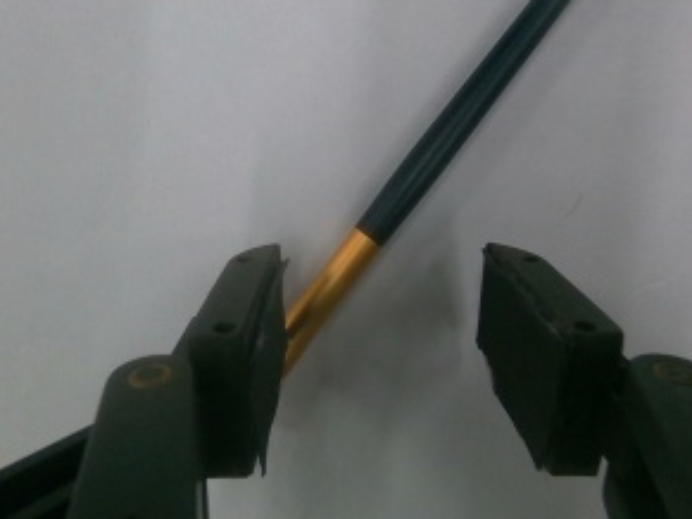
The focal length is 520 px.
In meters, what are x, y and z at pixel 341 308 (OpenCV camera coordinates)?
(-0.001, 0.011, 0.116)

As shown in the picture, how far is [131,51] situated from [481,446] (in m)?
0.118

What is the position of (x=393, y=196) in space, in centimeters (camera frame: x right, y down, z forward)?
(1.0, -1.3, 10.8)

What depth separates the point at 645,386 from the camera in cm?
6.2

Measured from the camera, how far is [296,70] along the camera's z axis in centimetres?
11.1

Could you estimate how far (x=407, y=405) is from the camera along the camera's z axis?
118 mm

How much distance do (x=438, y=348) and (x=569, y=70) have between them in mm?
67

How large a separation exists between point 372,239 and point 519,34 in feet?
0.172

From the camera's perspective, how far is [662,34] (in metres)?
0.112

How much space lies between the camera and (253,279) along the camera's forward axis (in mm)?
84

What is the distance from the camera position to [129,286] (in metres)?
0.115

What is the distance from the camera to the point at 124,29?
0.110m

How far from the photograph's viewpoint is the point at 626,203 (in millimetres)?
115

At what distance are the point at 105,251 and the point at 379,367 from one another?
67mm

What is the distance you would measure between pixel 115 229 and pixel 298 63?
5.5 cm

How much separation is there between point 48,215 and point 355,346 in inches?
2.93

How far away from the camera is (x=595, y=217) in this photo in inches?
4.53

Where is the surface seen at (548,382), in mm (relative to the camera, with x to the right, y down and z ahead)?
(28, 17, 71)
